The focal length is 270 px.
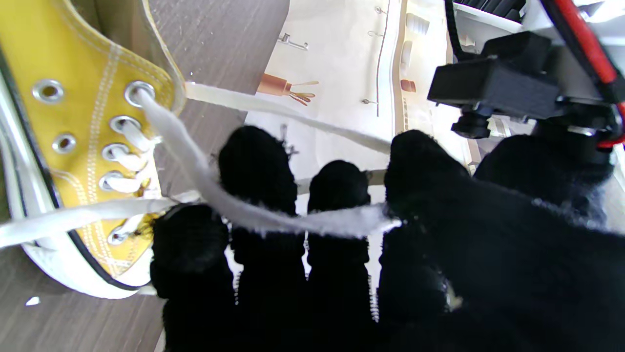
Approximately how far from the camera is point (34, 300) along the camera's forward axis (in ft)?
0.514

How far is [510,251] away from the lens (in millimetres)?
55

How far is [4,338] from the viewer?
141 mm

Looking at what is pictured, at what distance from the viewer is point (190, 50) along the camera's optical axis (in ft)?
0.927

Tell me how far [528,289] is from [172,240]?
0.086 m

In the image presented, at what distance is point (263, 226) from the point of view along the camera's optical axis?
0.082m

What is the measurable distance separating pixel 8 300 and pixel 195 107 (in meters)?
0.250

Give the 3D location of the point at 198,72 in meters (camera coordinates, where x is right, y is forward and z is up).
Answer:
(-0.132, 0.316, 0.129)

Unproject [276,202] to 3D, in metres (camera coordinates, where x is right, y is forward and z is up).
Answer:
(-0.010, 0.082, -0.007)

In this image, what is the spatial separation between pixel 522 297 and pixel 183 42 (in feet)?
1.034

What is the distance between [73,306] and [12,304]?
0.057m

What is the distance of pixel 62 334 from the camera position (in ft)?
0.615

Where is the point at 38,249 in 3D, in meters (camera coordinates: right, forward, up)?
(-0.140, 0.135, -0.035)

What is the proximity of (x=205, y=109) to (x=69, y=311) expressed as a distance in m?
0.265

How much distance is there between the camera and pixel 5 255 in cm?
13.3

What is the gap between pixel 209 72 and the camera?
34.3 centimetres

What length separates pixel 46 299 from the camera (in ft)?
0.544
